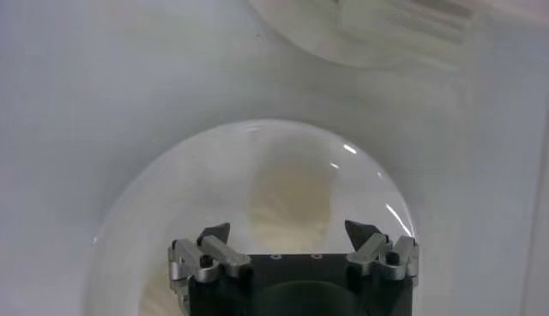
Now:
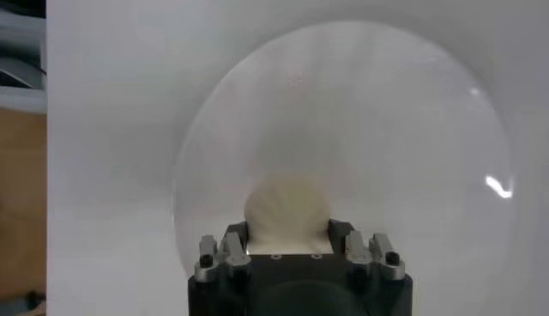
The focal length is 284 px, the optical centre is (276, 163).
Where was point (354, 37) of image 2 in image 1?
[282, 132]
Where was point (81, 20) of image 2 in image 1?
[15, 90]
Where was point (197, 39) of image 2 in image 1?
[134, 119]
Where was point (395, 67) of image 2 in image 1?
[321, 160]
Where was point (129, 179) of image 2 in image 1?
[46, 249]
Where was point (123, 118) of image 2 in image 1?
[48, 188]
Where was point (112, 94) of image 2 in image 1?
[39, 165]
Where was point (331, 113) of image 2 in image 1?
[258, 198]
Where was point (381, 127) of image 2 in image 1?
[305, 213]
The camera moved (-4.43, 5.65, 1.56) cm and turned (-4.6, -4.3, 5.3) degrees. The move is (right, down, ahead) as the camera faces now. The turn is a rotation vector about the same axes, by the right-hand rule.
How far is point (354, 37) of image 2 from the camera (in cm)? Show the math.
Same point in image 1: (282, 132)
Lens distortion: small
Without the rotation = (282, 132) rotated by (4.6, 4.3, -5.3) degrees = (300, 107)
Shift in y = 107 - 37 = 70 px
Pixels from centre = 107 - 163 = -56 px
Depth = (focal length * move down - pixels from centre * move ahead) / shift = (284 * 5.65 - (-56) * 1.56) / 70 = (1604.6 - (-87.36)) / 70 = 1691.96 / 70 = 24.2 cm
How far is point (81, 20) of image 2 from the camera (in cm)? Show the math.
Same point in image 1: (15, 90)
Lens distortion: small
Without the rotation = (15, 90) rotated by (4.6, 4.3, -5.3) degrees = (41, 93)
Shift in y = 93 - 20 = 73 px
Pixels from centre = 93 - 163 = -70 px
Depth = (focal length * move down - pixels from centre * move ahead) / shift = (284 * 5.65 - (-70) * 1.56) / 73 = (1604.6 - (-109.2)) / 73 = 1713.8 / 73 = 23.5 cm
